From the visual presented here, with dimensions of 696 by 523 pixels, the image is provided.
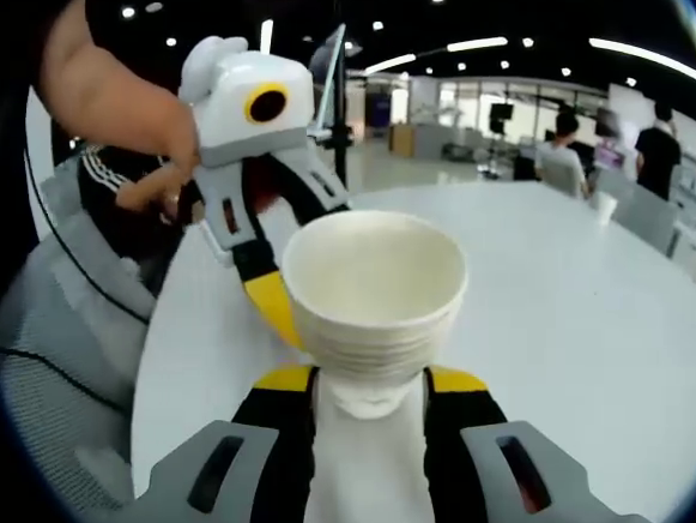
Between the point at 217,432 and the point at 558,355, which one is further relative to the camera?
the point at 558,355

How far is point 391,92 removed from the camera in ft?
15.09

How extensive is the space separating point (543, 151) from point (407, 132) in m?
3.33

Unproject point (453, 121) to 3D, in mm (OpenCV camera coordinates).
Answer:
(2119, -2873, 4314)

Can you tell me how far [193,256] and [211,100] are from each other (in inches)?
13.10

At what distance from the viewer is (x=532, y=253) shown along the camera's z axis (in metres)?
0.35

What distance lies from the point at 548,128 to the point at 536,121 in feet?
0.98

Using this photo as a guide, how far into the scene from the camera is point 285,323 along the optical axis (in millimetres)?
125

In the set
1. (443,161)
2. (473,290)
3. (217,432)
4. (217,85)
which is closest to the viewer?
(217,432)

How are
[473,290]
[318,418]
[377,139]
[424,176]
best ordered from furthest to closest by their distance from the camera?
[377,139], [424,176], [473,290], [318,418]

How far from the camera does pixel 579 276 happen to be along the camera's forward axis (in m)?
0.28

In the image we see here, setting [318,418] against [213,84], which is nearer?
[213,84]

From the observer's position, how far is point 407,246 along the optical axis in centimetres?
12.0

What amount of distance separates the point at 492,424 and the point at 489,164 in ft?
16.63

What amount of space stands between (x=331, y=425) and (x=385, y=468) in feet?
0.17

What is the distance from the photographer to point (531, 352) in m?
0.19

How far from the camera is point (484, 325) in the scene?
0.760ft

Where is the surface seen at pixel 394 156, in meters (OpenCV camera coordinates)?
(0.921, -2.118, 4.756)

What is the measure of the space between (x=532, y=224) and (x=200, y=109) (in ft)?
1.96

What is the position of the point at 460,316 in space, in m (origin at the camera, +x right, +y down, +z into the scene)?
(0.119, 0.059, 0.248)

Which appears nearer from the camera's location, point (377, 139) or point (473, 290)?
point (473, 290)

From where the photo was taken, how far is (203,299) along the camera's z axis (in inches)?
11.01

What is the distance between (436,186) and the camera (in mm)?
654
